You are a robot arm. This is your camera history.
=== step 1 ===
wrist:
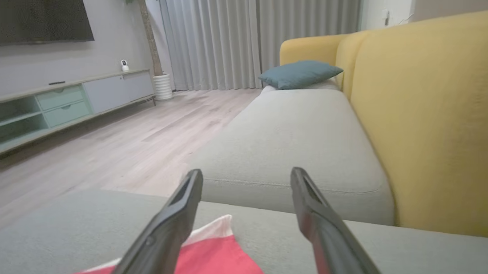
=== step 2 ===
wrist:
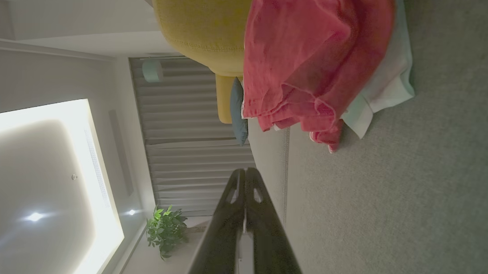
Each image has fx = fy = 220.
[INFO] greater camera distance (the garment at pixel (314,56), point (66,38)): Point (66,38).
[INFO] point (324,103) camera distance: 0.4 ft.
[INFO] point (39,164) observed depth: 7.0 ft.
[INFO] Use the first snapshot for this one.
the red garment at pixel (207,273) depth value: 0.8 ft.
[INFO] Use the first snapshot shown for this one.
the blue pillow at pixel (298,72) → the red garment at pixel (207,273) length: 5.0 ft.
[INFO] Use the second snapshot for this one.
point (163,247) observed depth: 11.0 ft.
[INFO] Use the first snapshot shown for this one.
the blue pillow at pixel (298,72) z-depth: 5.2 ft.
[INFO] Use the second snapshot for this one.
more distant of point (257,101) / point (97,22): Point (97,22).
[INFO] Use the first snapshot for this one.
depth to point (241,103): 9.2 ft.
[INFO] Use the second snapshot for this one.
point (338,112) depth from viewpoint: 0.4 ft.
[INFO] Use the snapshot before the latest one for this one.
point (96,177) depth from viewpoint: 4.4 ft.
